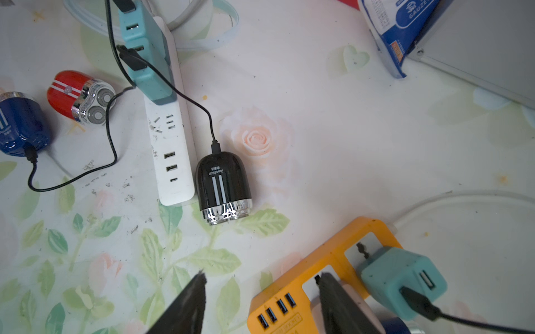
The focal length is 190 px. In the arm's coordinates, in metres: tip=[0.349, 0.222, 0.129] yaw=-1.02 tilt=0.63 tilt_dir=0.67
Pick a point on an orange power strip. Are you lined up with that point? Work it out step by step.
Orange power strip: at (279, 311)
Going straight down, the gripper lands at: (272, 240)
Offset right in the image ≈ 0.008 m
Offset up in the image ≈ -0.054 m
Image right, in the arm's axes = (cos(yaw), sin(yaw)) = (cos(-1.02), sin(-1.02)) = (0.523, -0.852)
Image up, in the arm's axes = (-sin(yaw), cos(yaw)) = (0.852, 0.523)
Move = offset right × image right + offset up × image up = 0.008 × (0.523, -0.852) + (-0.054) × (0.852, 0.523) = (-0.042, -0.035) m
Target = tip + move = (0.349, 0.222) + (-0.042, -0.035) = (0.307, 0.187) m
Length of the move = √((-0.042)² + (-0.035)²) = 0.055 m
Lined up (within 0.02 m)? 0.055 ≥ 0.02, so no
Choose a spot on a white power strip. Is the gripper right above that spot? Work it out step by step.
White power strip: at (168, 117)
Going straight down, the gripper lands at: (272, 240)
Offset right in the image ≈ -0.121 m
Offset up in the image ≈ 0.130 m
Image right, in the arm's axes = (cos(yaw), sin(yaw)) = (cos(-1.02), sin(-1.02)) = (0.523, -0.852)
Image up, in the arm's axes = (-sin(yaw), cos(yaw)) = (0.852, 0.523)
Move = offset right × image right + offset up × image up = -0.121 × (0.523, -0.852) + 0.130 × (0.852, 0.523) = (0.047, 0.171) m
Target = tip + move = (0.349, 0.222) + (0.047, 0.171) = (0.396, 0.393) m
Length of the move = √(0.047² + 0.171²) = 0.177 m
Lined up (within 0.02 m)? 0.177 ≥ 0.02, so no
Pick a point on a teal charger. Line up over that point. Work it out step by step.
Teal charger: at (396, 268)
Going straight down, the gripper lands at: (272, 240)
Offset right in the image ≈ 0.093 m
Offset up in the image ≈ -0.005 m
Image right, in the arm's axes = (cos(yaw), sin(yaw)) = (cos(-1.02), sin(-1.02)) = (0.523, -0.852)
Image up, in the arm's axes = (-sin(yaw), cos(yaw)) = (0.852, 0.523)
Move = offset right × image right + offset up × image up = 0.093 × (0.523, -0.852) + (-0.005) × (0.852, 0.523) = (0.044, -0.082) m
Target = tip + move = (0.349, 0.222) + (0.044, -0.082) = (0.393, 0.140) m
Length of the move = √(0.044² + (-0.082)²) = 0.093 m
Lined up before moving (within 0.02 m)? 0.093 ≥ 0.02, so no
